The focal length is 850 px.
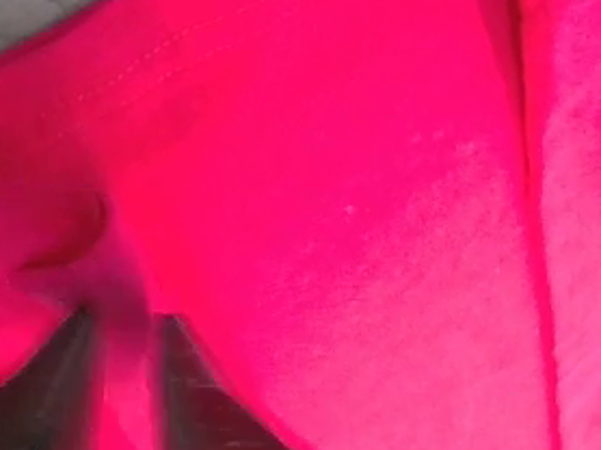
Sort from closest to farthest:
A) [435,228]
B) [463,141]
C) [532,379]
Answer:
1. [463,141]
2. [435,228]
3. [532,379]

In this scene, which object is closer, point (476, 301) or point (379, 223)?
point (379, 223)

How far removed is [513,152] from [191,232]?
86mm

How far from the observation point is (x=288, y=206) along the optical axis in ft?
0.67

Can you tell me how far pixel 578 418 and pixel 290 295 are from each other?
0.588 ft

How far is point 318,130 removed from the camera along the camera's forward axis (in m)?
0.19

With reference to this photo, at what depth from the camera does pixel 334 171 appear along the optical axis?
0.667 ft

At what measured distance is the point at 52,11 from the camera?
0.483 ft

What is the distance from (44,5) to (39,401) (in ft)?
0.23

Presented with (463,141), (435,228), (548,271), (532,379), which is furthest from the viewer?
(532,379)

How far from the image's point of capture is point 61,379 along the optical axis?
0.13 meters

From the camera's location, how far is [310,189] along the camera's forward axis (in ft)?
0.67

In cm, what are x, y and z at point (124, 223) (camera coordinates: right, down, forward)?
(-3.9, 0.0, 18.5)

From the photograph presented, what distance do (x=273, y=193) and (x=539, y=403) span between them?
0.18 meters

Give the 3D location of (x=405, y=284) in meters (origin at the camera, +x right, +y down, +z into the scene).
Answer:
(0.029, 0.017, 0.249)

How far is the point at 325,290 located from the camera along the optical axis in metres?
0.23

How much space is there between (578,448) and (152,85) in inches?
11.27

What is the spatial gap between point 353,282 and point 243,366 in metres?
0.04

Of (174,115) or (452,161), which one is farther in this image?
(452,161)

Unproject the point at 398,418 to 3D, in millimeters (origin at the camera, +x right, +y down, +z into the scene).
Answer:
(33, 67, 304)

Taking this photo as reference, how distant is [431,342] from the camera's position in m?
0.28

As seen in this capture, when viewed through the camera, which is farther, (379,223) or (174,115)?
(379,223)

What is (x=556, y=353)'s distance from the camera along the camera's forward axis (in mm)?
311
